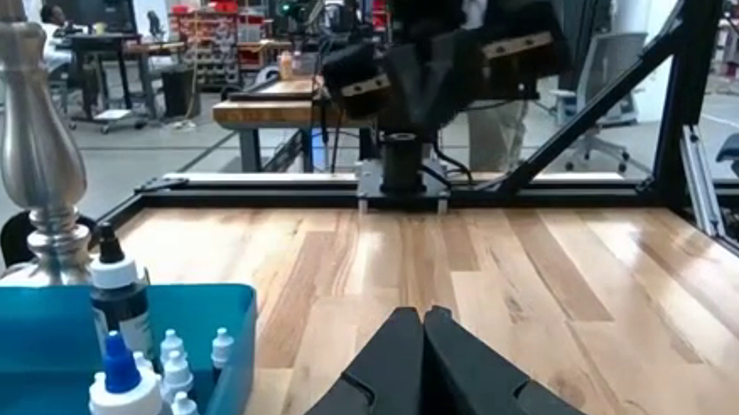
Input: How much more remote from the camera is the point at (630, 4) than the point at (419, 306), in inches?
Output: 155.1
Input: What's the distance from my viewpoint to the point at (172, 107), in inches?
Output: 202.7
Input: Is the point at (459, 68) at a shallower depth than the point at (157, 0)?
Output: yes
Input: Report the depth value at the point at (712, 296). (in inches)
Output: 20.4
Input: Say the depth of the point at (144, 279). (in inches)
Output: 15.4
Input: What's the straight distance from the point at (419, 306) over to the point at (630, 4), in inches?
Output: 187.7
